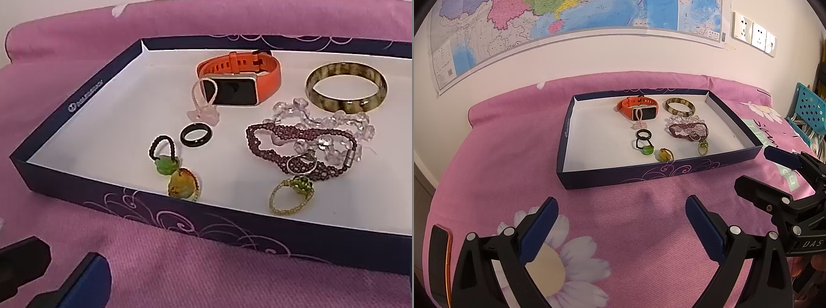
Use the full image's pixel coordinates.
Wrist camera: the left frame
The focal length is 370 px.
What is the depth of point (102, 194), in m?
0.195
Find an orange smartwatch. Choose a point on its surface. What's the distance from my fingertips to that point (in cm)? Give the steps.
Where the fingertips would meet: pixel (261, 253), depth ≈ 12.9 cm
Orange smartwatch: pixel (239, 80), depth ≈ 26.3 cm
Ahead = object depth - fingertip depth = 26.3 - 12.9 = 13.4 cm
Right of the fingertips ≈ -1.5 cm
Down from the fingertips ≈ -8.9 cm
Straight-line distance = sqrt(ahead^2 + right^2 + down^2) = sqrt(13.4^2 + (-1.5)^2 + (-8.9)^2) = 16.2 cm
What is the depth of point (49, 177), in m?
0.209
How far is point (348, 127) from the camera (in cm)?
24.0
